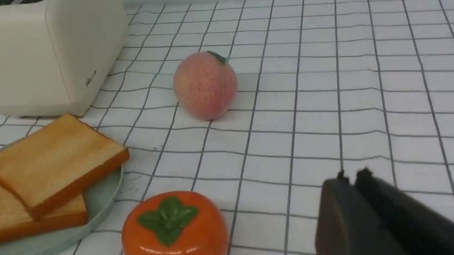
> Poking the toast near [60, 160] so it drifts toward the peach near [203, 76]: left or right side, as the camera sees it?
left
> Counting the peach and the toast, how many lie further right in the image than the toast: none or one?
one
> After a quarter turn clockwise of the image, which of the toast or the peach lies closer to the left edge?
the toast
